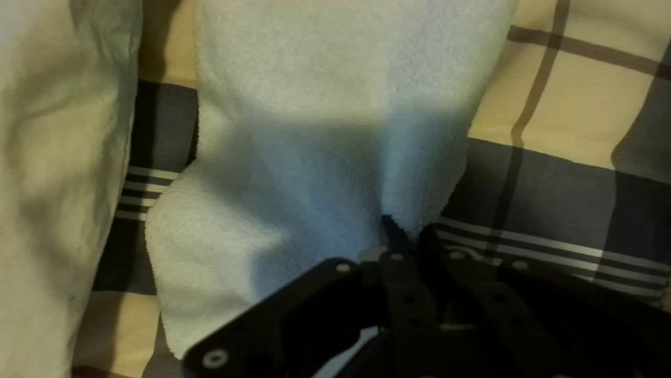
The camera sees the spot at pixel (33, 173) at a depth of 0.182 metres.
The camera sees the spot at pixel (39, 333) at a depth of 0.202 metres.
The spot at pixel (445, 171) has a depth from the camera of 0.157 metres.
The estimated depth of the spot at pixel (258, 60) from the camera is 0.170 metres.
From where the picture was taken, the spot at pixel (25, 204) is about 0.184 metres away.
Straight-line distance, the spot at pixel (258, 60) to the spot at pixel (39, 333): 0.182 metres.
The distance between the camera and the spot at pixel (566, 56) comes out to 0.264 metres.
The z-distance from the camera to the spot at pixel (537, 187) is 0.276 metres.
